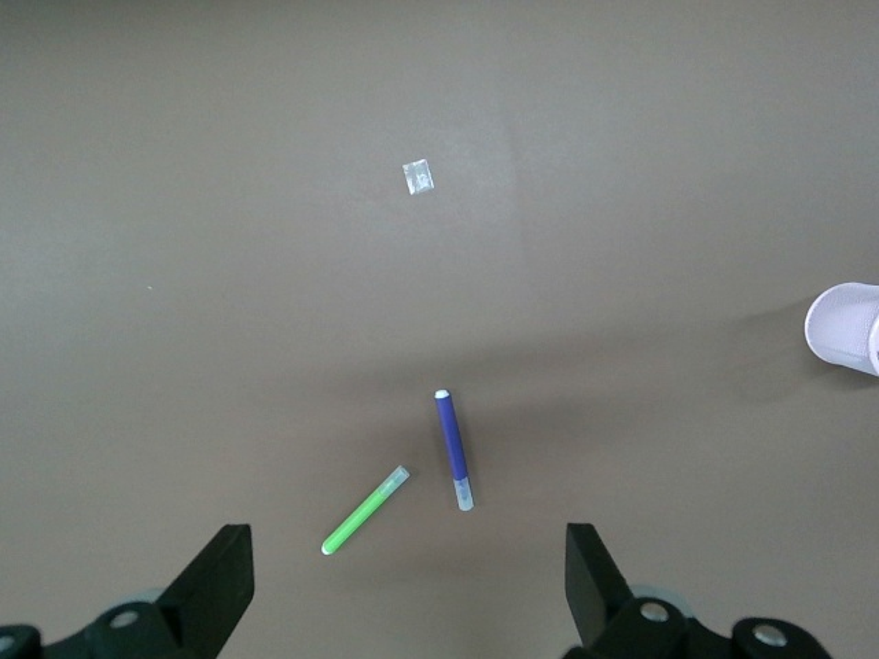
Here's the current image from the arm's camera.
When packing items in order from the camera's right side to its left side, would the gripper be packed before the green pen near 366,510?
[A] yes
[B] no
[A] yes
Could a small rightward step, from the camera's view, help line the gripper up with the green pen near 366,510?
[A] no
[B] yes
[A] no
